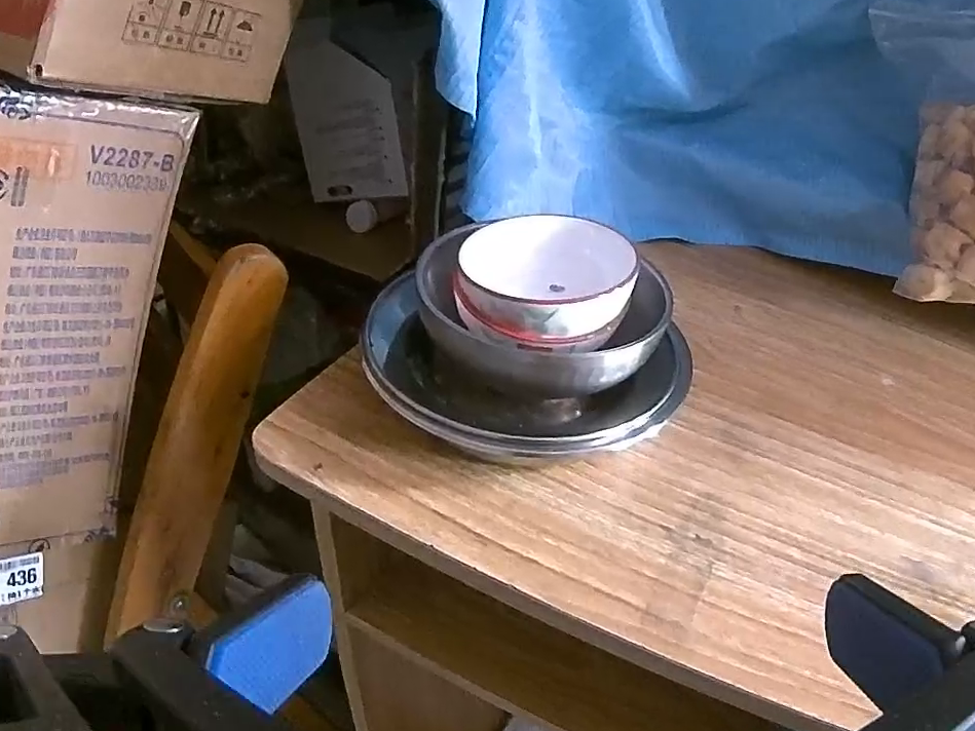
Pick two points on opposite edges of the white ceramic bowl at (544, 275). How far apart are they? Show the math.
Actual span ≈ 8.3 cm
Edges: (456, 277), (636, 277)
Apparent span = 636 − 456 = 180 px
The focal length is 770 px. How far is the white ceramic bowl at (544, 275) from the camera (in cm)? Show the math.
Distance from the camera = focal length × actual span / apparent span = 770 × 8.3 / 180 = 35.5 cm
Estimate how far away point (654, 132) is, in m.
0.55
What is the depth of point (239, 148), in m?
0.63
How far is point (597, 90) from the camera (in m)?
0.53
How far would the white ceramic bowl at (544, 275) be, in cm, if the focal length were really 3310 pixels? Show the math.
Distance from the camera = focal length × actual span / apparent span = 3310 × 8.3 / 180 = 152.6 cm
